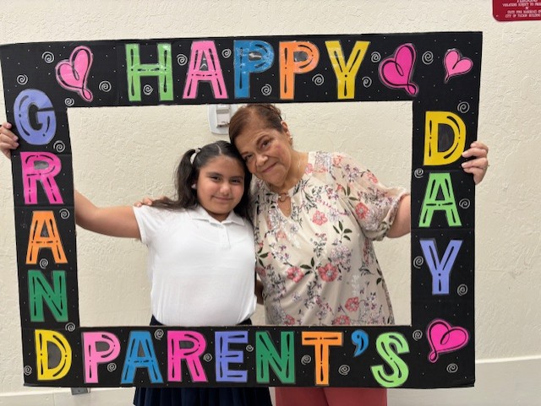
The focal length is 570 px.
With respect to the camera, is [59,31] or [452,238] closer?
[452,238]

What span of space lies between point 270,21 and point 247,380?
0.81 m

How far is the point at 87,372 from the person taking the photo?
3.77ft

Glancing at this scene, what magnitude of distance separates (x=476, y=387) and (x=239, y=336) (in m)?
0.70

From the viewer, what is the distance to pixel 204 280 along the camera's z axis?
110 centimetres

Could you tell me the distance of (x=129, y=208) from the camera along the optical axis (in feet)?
3.76

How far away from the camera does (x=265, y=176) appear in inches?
43.5

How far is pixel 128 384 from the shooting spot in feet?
3.76

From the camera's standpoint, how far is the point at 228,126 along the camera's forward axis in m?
1.11

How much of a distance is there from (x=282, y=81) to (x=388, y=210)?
32cm

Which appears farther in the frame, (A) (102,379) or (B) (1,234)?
(B) (1,234)

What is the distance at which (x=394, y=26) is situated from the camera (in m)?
1.34

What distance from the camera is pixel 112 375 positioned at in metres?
1.14

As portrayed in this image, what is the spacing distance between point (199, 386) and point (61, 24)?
0.89m

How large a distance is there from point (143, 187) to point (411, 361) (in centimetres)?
63

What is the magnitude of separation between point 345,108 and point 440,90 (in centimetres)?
18

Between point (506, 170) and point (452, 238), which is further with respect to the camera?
point (506, 170)

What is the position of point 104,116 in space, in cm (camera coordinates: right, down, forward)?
(-33, -17, 113)

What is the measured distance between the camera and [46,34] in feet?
4.44

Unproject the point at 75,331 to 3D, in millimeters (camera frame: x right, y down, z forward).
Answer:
(-388, 256, 1143)

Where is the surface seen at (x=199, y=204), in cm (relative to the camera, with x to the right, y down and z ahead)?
(-14, 0, 112)
